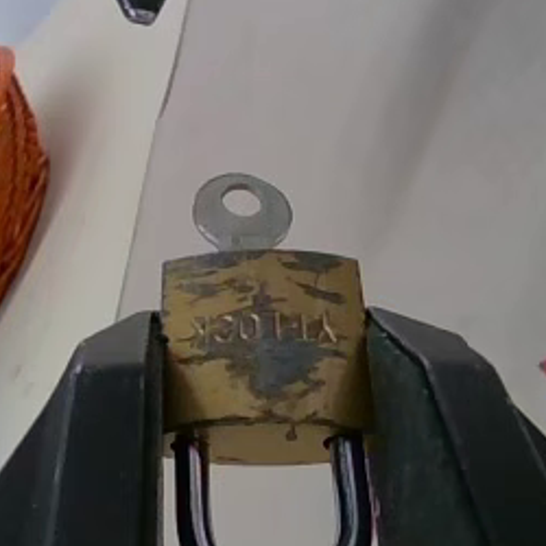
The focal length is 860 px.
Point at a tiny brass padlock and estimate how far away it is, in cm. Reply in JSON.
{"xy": [265, 326], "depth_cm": 9.0}
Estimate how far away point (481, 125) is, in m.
0.239
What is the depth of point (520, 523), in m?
0.063
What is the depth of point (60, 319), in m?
0.440
